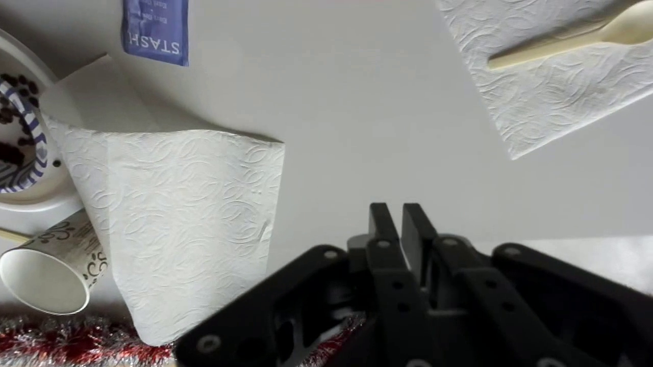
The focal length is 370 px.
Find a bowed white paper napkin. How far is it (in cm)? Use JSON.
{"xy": [186, 214], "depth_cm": 42.3}
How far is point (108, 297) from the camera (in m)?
0.541
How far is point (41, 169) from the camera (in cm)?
40.4
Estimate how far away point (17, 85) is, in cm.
39.6
